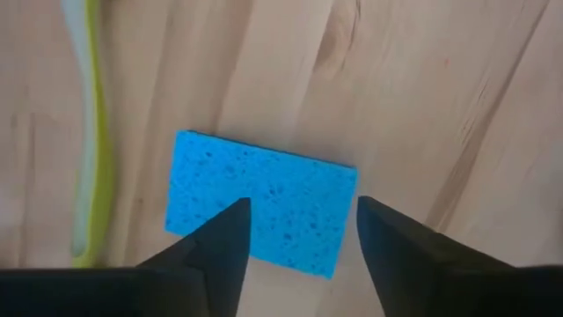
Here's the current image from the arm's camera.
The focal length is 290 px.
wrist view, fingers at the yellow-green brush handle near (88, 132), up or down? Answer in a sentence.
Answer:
Judging by the wrist camera, the tool tip reaches alignment with the yellow-green brush handle near (88, 132) by moving up.
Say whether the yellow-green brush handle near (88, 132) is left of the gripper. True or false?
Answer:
true
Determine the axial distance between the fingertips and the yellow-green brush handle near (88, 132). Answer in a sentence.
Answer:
Only counting the approach direction, the yellow-green brush handle near (88, 132) is forward of the fingertip plane by 0.070 meters.
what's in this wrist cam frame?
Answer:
Two dark gripper fingers are over a blue speckled rectangular sponge-like block, with a long green and whitish handle-like object at the left, all on a wooden surface.
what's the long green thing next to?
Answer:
It's to the left of the blue speckled rectangular block.
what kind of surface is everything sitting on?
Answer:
It's a light wooden surface with visible grain.
